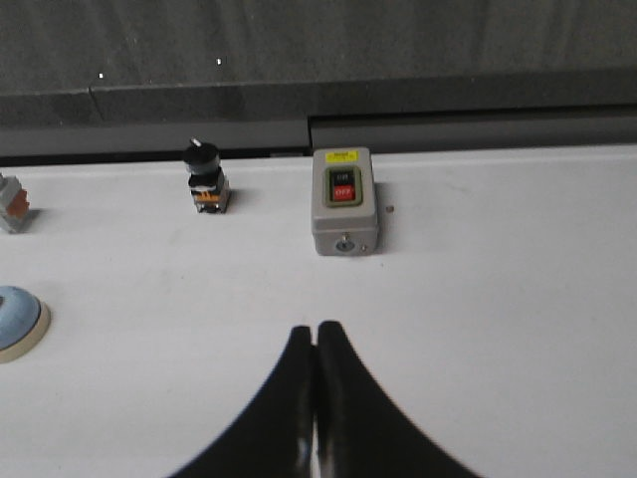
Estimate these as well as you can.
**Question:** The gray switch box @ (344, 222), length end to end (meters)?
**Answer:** 0.107 metres

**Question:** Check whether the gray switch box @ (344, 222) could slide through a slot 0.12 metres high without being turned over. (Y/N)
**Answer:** Y

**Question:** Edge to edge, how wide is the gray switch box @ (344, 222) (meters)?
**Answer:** 0.056 metres

